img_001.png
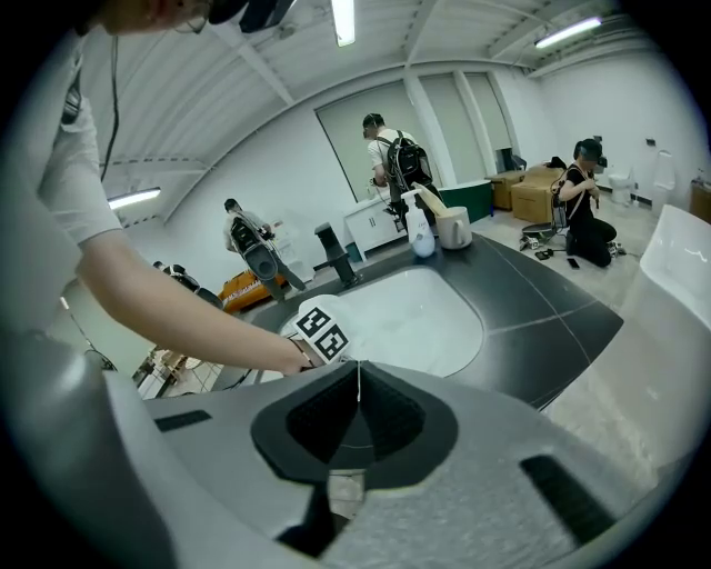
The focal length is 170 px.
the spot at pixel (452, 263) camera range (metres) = 0.36
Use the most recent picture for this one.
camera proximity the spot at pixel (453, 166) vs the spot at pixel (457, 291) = spot at pixel (457, 291)
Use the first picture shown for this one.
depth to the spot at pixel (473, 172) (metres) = 2.49
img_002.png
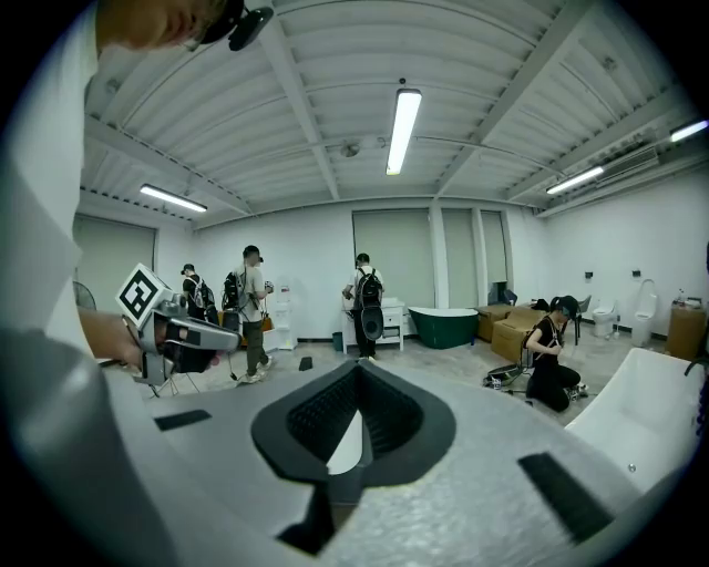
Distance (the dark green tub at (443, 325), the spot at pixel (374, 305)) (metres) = 1.21
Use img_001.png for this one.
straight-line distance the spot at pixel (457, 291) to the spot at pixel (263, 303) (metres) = 3.41
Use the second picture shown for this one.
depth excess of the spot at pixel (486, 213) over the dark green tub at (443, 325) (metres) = 0.71
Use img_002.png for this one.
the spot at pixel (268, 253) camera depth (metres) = 3.32
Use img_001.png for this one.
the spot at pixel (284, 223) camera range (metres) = 2.88
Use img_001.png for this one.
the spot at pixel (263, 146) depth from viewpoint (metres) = 2.24
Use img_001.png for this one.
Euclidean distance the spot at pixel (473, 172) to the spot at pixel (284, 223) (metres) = 3.70
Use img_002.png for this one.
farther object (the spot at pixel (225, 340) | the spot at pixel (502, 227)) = spot at pixel (502, 227)
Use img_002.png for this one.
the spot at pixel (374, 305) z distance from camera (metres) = 2.27
